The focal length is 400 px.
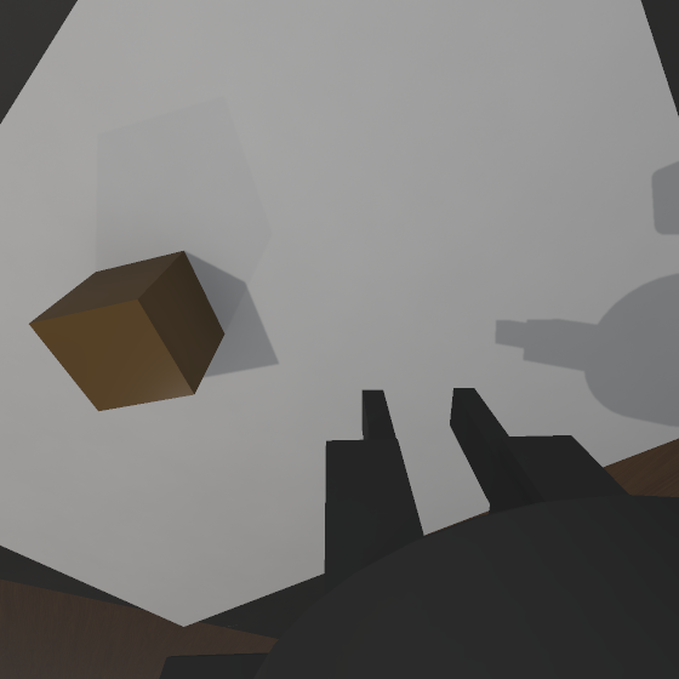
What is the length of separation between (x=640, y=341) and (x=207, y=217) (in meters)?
0.258

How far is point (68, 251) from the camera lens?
220 mm

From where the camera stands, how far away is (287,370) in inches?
10.28

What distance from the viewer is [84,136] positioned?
0.187 metres

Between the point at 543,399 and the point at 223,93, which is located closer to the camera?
the point at 223,93

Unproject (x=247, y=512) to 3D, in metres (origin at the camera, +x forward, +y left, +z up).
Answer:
(0.353, 0.081, -0.153)

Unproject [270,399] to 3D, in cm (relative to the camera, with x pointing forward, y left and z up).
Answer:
(27.6, 4.7, -4.1)

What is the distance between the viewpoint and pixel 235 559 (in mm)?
400

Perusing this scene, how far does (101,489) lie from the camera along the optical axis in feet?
1.122

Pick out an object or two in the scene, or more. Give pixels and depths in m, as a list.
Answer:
- block [133,332]: 0.181 m

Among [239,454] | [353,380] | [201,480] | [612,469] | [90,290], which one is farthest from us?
[612,469]

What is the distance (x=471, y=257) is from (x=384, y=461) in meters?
0.158

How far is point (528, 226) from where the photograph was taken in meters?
0.203

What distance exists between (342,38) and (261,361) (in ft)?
0.574

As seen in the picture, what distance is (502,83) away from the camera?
16.9cm

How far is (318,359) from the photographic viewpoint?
0.255m

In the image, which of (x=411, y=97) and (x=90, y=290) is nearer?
(x=411, y=97)

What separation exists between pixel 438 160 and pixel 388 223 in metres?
0.037
